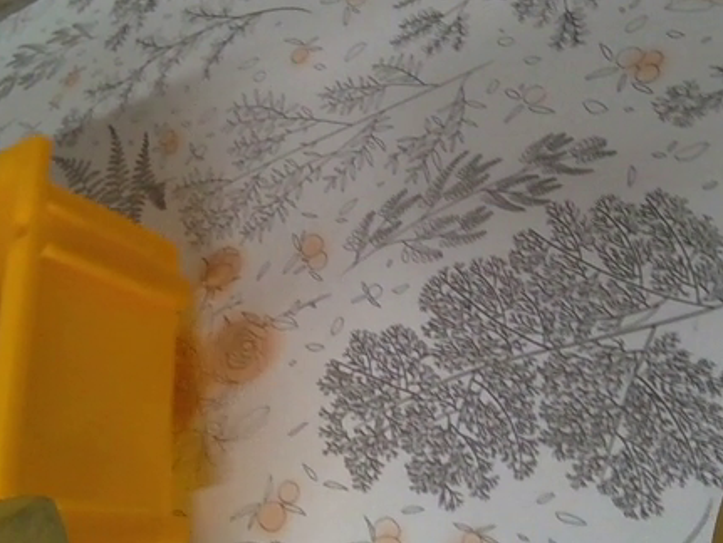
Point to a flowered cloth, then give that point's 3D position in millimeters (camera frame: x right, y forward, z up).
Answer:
(562, 292), at (70, 226, -7)

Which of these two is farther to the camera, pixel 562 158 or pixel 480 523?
pixel 562 158

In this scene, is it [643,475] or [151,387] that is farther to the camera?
[151,387]

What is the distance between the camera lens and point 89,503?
0.662 ft

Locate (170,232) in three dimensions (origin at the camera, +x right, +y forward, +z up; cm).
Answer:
(-9.0, 31.1, 1.8)

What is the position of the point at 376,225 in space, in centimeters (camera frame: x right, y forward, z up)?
(0.6, 26.5, 1.9)

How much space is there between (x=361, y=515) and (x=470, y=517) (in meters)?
0.040

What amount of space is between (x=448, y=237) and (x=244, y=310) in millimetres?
93

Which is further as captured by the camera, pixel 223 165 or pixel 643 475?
pixel 223 165

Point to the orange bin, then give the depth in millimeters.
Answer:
(9, 342), 191 millimeters

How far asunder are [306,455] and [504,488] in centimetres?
7.6

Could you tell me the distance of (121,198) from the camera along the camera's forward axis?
331 mm

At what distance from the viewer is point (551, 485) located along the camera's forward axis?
20.9 centimetres

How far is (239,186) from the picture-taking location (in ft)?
0.989

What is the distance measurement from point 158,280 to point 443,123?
12.9 cm

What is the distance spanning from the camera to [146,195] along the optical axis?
32.4cm

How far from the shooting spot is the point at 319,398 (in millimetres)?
253

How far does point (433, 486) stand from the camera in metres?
0.225

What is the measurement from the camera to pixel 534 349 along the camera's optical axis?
0.224 meters
